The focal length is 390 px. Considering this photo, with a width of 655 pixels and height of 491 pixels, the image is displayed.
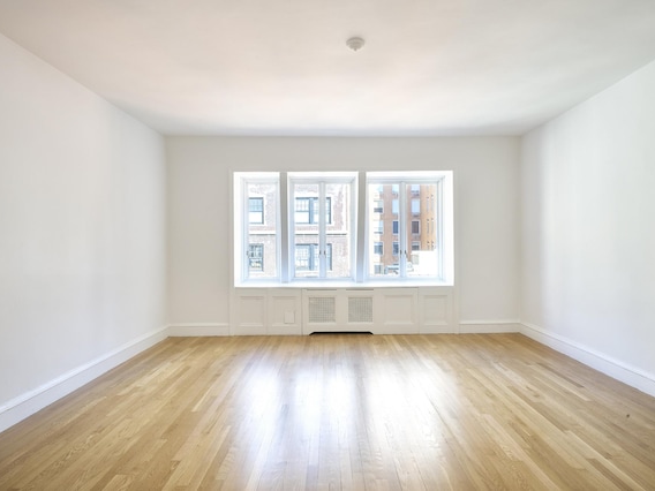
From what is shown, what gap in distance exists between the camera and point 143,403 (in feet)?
10.3

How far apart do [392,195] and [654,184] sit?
10.8 feet

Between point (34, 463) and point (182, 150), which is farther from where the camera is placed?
point (182, 150)

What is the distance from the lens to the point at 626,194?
3.47 m

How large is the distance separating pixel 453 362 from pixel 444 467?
2.09 metres

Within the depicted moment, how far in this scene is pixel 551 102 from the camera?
4.08 metres

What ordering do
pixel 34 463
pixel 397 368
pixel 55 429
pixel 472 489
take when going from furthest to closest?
pixel 397 368, pixel 55 429, pixel 34 463, pixel 472 489

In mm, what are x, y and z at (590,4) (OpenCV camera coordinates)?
(1667, -1526, 2397)

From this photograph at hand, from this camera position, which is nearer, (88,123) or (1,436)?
(1,436)

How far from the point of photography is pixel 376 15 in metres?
2.52

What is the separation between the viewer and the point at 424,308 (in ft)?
18.1

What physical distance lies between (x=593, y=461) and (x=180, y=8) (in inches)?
146

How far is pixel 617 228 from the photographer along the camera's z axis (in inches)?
141

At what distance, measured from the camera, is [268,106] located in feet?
13.8

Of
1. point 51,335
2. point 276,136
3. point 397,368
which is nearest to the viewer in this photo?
point 51,335

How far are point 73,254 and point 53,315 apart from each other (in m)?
0.57

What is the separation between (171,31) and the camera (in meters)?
2.73

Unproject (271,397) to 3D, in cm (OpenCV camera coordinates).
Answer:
(-46, 127, 324)

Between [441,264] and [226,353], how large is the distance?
132 inches

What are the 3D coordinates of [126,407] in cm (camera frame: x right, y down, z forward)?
(-159, 128, 309)

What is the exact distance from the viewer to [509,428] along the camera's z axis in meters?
2.60

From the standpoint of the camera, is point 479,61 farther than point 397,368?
No

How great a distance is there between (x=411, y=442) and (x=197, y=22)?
10.1 ft
